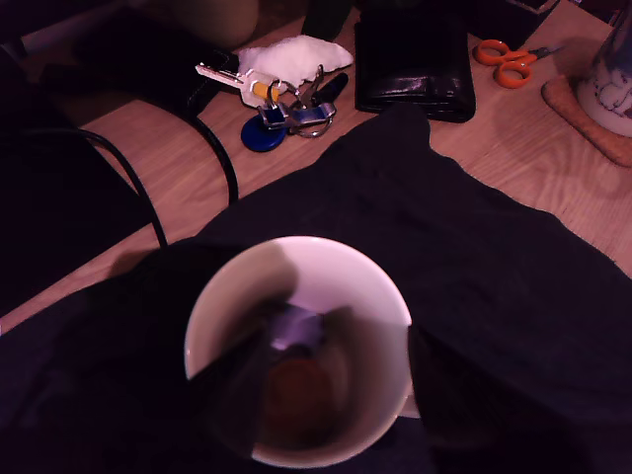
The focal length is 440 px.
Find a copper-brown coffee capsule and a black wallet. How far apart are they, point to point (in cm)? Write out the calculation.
Copper-brown coffee capsule: at (295, 394), depth ≈ 21.6 cm
Black wallet: at (411, 58), depth ≈ 32.7 cm
Gap in the image plane ≈ 22.2 cm
Depth gap = 32.7 - 21.6 = 11.1 cm
Total distance = sqrt(gap in the image plane^2 + depth gap^2) = sqrt(22.2^2 + 11.1^2) = 24.8 cm
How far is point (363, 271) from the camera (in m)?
0.176
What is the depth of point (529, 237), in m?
0.267
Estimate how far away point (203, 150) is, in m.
0.291
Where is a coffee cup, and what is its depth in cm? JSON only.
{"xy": [336, 272], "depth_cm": 18.3}
